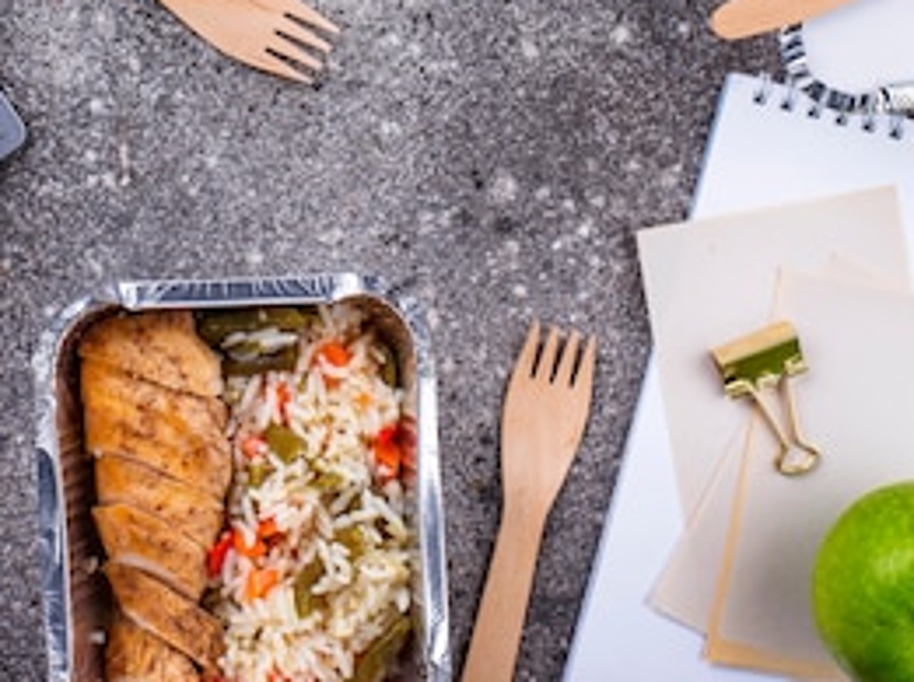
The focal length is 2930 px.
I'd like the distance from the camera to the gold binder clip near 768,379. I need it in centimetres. 92.2cm.
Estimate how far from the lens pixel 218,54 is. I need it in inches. 36.9in.
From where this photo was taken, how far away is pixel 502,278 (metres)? 0.938m.
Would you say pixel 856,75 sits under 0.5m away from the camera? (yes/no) No.
